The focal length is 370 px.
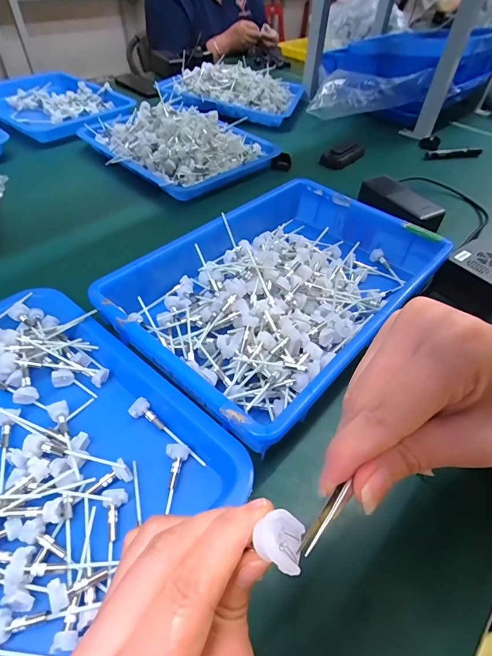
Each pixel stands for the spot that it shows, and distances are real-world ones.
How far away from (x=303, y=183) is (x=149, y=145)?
11.08 inches

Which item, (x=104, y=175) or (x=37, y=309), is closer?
(x=37, y=309)

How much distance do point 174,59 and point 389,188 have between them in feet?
2.44

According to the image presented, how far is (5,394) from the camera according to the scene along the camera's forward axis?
34.7 cm

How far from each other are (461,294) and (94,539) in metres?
0.47

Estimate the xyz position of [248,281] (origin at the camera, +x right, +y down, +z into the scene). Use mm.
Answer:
(2, -49, 393)

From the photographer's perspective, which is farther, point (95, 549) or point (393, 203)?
point (393, 203)

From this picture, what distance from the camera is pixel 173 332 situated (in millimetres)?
385

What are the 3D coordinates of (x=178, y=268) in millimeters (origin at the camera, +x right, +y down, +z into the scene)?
(-82, -73, 451)

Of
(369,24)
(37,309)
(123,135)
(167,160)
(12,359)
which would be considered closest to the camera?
(12,359)

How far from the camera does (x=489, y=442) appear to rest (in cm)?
13.5

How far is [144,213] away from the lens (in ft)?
1.92

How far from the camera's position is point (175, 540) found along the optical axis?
130 mm

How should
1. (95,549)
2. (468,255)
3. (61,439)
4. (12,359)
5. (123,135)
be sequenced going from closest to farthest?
(95,549) < (61,439) < (12,359) < (468,255) < (123,135)

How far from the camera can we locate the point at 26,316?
0.38 m

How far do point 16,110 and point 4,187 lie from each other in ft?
1.09

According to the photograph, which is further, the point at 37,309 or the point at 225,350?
the point at 37,309

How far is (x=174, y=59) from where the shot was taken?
3.156ft

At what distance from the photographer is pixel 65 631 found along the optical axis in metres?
0.22

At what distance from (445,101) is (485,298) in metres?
0.68

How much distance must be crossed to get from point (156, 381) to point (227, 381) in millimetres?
64

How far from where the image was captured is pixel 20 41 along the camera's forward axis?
6.902 feet

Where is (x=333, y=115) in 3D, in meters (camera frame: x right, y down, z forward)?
(0.199, -0.481, 0.843)
